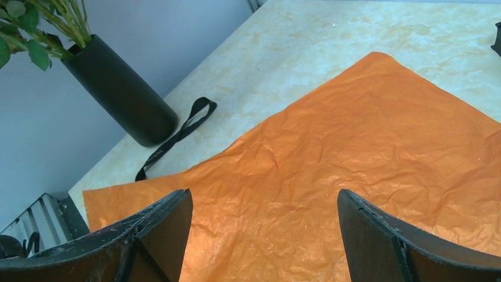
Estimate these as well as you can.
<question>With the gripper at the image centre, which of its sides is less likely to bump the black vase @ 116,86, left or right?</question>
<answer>Right</answer>
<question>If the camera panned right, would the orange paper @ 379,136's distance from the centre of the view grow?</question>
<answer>No</answer>
